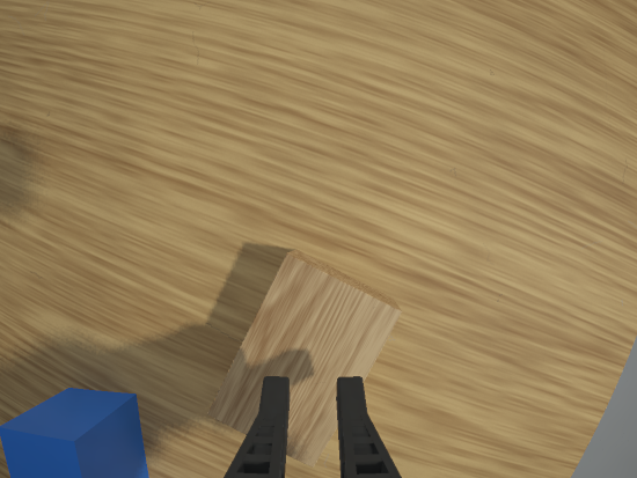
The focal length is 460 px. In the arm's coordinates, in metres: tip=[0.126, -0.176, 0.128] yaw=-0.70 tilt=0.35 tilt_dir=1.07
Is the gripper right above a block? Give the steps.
Block: pixel (308, 348)
Spot straight below the gripper: (318, 364)
Error right in the image ≈ -0.004 m
Error up in the image ≈ 0.006 m
Image right, in the arm's axes = (cos(yaw), sin(yaw)) = (cos(-0.70), sin(-0.70)) = (0.765, -0.644)
Image up, in the arm's axes = (-sin(yaw), cos(yaw)) = (0.644, 0.765)
Move = error right × image right + error up × image up = -0.004 × (0.765, -0.644) + 0.006 × (0.644, 0.765) = (0.001, 0.007) m
Target = tip + move = (0.126, -0.176) + (0.001, 0.007) = (0.127, -0.169) m
Distance to move = √(0.001² + 0.007²) = 0.007 m
Lined up (within 0.02 m)? 0.007 < 0.02, so yes
